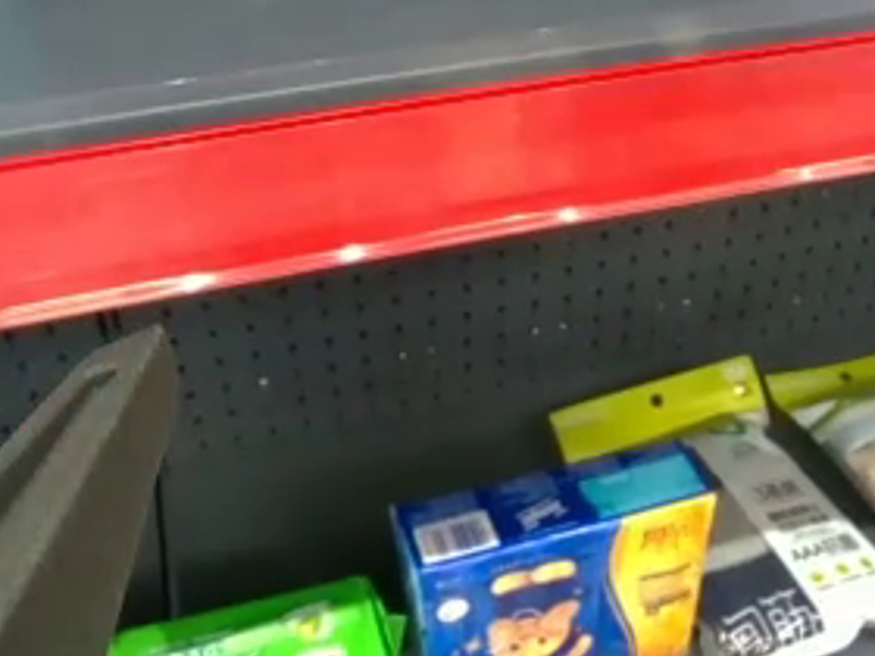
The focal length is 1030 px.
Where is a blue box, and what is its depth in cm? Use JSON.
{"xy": [554, 557], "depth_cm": 50.9}
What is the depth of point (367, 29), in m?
0.29
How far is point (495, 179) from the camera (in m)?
0.27
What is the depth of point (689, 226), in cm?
67.6
